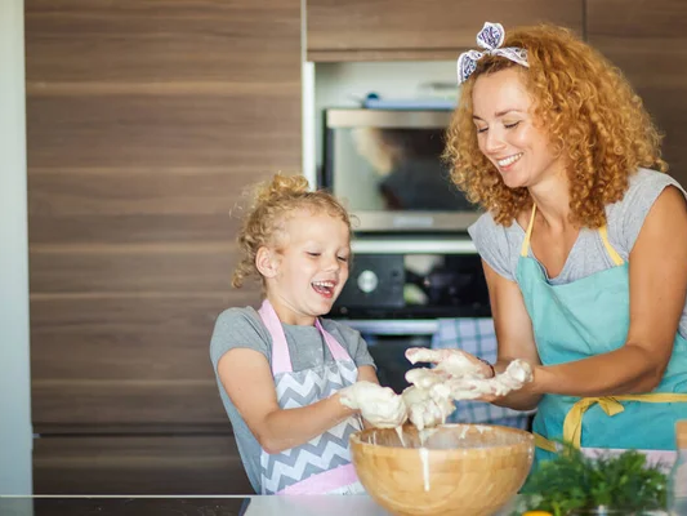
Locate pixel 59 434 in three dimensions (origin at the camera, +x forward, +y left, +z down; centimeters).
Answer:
(278, 80, 50)

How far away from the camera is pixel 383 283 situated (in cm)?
275

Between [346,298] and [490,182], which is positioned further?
[346,298]

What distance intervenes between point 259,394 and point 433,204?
4.47 ft

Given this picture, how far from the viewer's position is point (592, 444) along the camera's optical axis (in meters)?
1.65

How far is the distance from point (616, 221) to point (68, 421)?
1726 mm

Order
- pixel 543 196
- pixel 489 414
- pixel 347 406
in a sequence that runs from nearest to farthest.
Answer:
pixel 347 406 → pixel 543 196 → pixel 489 414

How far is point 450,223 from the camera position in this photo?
274 centimetres

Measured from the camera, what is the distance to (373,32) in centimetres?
270

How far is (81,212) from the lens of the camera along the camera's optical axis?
2.73 meters

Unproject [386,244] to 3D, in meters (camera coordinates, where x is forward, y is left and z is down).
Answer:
(2.74, -0.12, -0.04)

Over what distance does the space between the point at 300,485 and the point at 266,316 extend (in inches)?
12.1

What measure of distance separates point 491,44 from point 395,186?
1080 mm

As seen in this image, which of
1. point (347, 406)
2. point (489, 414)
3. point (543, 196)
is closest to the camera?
point (347, 406)

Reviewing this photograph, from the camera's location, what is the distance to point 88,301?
274 centimetres

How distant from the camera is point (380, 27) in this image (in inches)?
106

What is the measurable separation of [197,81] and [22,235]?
2.37 feet

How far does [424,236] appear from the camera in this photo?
9.10ft

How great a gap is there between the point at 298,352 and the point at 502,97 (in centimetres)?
54

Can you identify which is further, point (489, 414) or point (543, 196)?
point (489, 414)

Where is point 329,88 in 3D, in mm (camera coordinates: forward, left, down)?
(3000, 43, -516)

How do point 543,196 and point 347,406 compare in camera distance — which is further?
point 543,196

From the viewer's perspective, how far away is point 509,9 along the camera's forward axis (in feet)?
8.85
